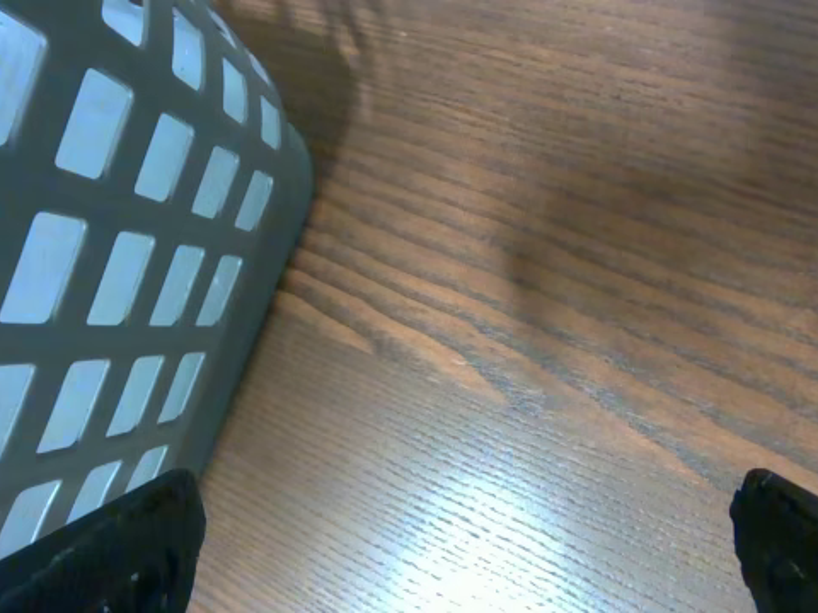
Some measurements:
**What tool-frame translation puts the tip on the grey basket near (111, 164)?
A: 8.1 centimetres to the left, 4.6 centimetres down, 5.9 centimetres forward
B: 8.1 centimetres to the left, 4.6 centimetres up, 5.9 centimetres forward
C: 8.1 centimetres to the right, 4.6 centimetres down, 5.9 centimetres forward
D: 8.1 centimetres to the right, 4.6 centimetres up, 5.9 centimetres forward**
B

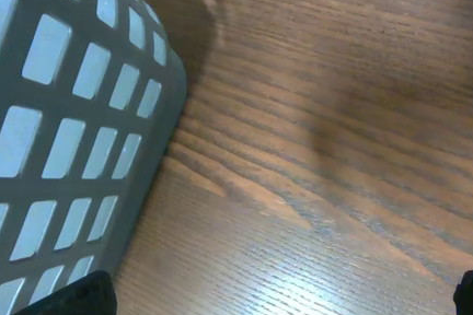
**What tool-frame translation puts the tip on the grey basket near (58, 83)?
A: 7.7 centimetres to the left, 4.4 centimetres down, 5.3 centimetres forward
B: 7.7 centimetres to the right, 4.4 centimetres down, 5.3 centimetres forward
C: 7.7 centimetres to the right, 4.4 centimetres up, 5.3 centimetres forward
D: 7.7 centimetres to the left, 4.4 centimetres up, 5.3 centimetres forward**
D

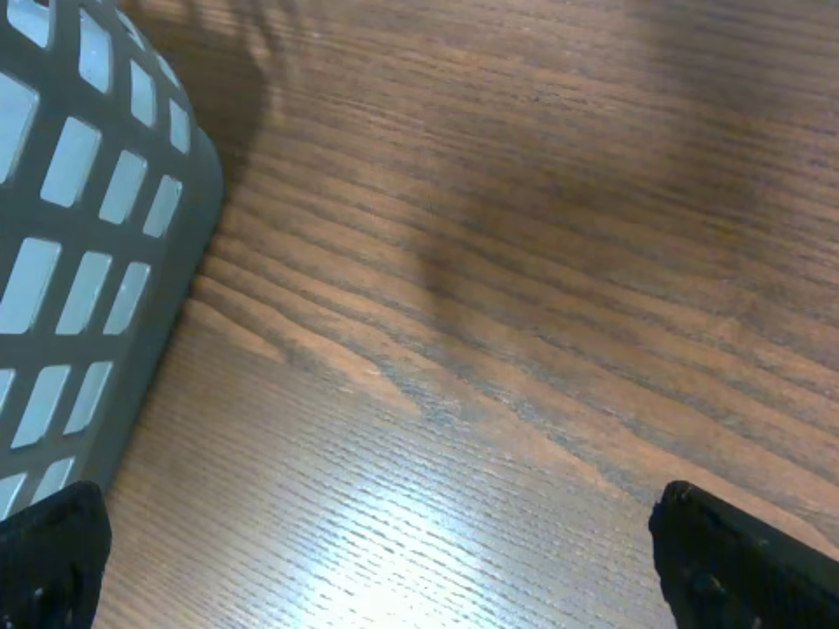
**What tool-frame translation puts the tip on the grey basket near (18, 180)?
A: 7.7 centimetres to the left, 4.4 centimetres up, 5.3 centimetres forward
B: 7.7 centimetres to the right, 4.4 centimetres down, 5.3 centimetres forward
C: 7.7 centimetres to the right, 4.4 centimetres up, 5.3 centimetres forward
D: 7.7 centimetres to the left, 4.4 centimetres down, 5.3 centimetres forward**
A

